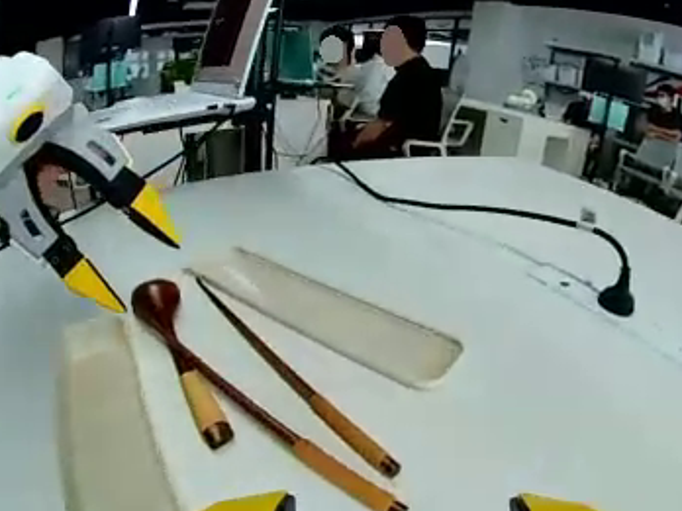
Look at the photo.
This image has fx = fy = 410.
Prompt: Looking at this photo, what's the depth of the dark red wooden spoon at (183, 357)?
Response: 237 mm.

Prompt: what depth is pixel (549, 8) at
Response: 4197 mm.

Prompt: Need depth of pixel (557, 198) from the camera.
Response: 650 mm.

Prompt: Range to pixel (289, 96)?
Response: 1919 mm.

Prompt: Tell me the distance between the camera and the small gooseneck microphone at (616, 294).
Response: 308 mm.

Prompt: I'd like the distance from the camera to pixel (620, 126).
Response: 2854 mm.

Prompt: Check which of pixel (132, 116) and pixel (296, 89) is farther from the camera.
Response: Pixel (296, 89).

